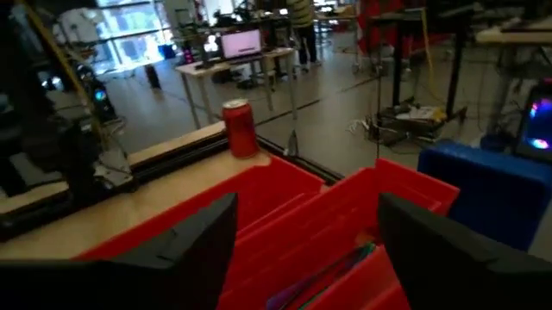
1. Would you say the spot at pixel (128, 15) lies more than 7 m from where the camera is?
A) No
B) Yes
A) No
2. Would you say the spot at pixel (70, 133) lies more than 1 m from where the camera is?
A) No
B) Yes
A) No
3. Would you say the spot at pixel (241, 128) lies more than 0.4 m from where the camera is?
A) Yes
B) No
A) Yes
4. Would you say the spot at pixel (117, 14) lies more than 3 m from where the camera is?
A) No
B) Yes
B) Yes
